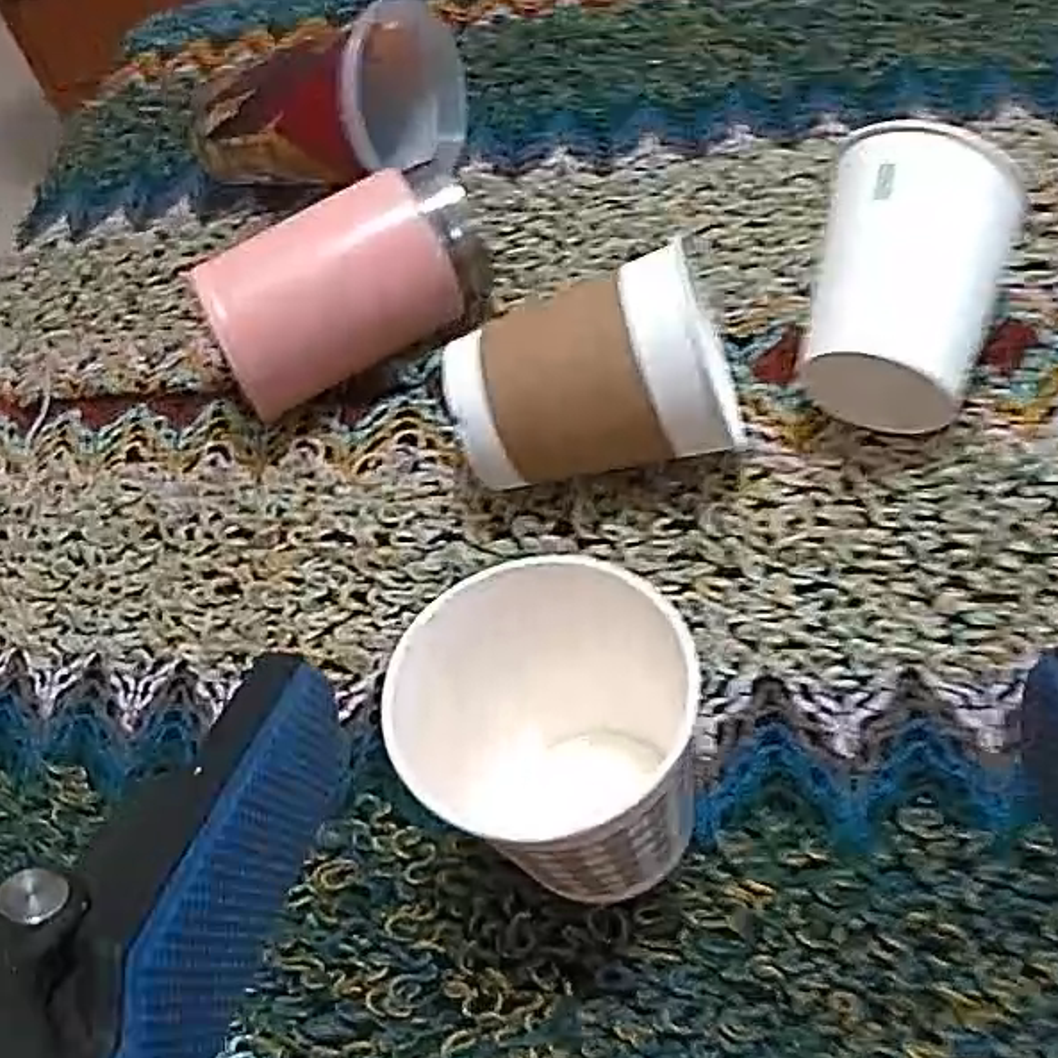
For a vector drawn from the white paper cup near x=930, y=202 to the pink tumbler in image coordinates, does its horizontal component point left or right?
left
Turning the picture a quarter turn clockwise, is the pink tumbler then below or above the white paper cup?
above
